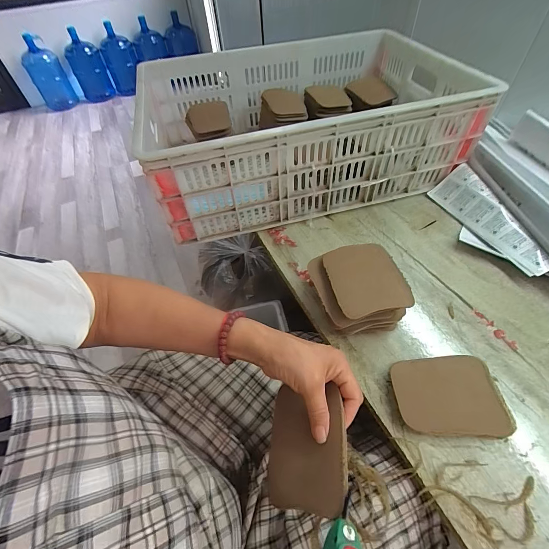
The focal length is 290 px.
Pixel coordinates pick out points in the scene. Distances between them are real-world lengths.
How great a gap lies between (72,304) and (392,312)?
1.166 feet

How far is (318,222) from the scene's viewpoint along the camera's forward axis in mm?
581

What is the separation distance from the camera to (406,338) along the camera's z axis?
41.0cm

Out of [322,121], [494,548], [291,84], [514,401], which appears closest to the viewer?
[494,548]

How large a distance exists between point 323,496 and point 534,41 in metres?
0.86

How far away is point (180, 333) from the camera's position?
315mm

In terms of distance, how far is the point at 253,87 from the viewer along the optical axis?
0.76 metres

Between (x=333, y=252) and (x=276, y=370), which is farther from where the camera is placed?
(x=333, y=252)

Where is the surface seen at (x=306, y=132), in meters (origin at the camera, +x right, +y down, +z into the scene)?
(0.049, -0.216, 0.444)

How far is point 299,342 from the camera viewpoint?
11.80 inches

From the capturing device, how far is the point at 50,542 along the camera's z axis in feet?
0.44

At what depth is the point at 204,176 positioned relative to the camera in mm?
460

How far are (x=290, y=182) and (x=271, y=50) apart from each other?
0.43 meters

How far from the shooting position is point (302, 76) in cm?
79.7

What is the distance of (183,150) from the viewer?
410 mm

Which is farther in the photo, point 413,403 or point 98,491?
point 413,403

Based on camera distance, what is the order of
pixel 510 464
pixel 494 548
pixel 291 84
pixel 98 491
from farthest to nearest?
pixel 291 84 → pixel 510 464 → pixel 494 548 → pixel 98 491

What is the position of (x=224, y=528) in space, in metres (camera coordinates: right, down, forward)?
(-0.049, 0.249, 0.286)

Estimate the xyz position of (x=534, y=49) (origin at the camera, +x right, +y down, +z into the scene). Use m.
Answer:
(0.516, -0.447, 0.580)

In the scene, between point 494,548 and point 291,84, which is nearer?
point 494,548

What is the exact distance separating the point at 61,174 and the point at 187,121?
2.06 metres

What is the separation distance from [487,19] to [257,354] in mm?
1151

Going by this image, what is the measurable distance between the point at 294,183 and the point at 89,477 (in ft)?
1.56
